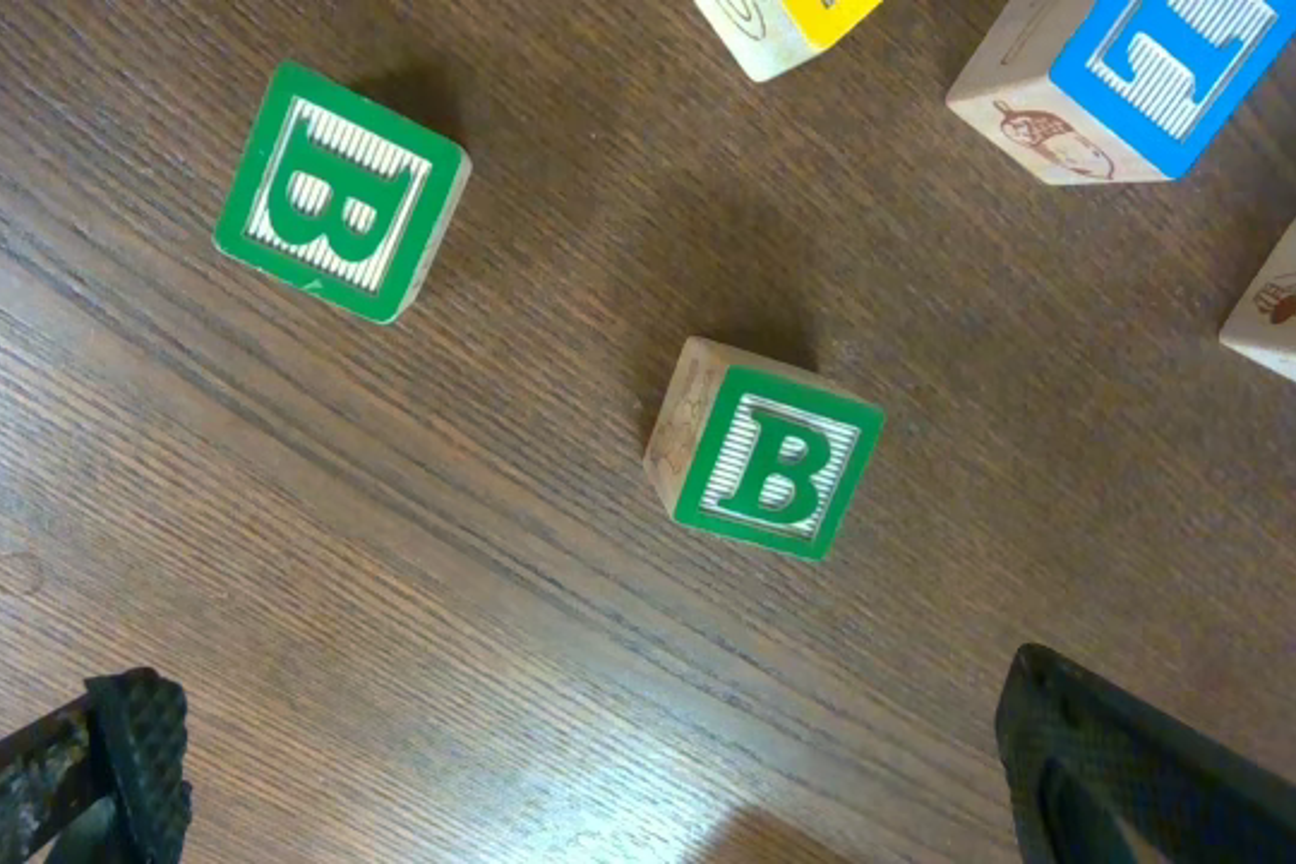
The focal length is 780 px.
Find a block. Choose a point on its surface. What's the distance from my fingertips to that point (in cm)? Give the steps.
Where the fingertips would meet: at (561, 709), depth: about 9.5 cm
Block: at (351, 176), depth: about 11.8 cm
Ahead = object depth - fingertip depth = 11.8 - 9.5 = 2.3 cm
Right of the fingertips: about -3.2 cm
Down from the fingertips: about -7.3 cm
Straight-line distance = sqrt(ahead^2 + right^2 + down^2) = sqrt(2.3^2 + (-3.2)^2 + (-7.3)^2) = 8.3 cm
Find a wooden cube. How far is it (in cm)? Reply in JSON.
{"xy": [776, 34], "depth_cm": 12.6}
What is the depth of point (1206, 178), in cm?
15.7
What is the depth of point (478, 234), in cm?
15.0
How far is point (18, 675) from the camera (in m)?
0.169
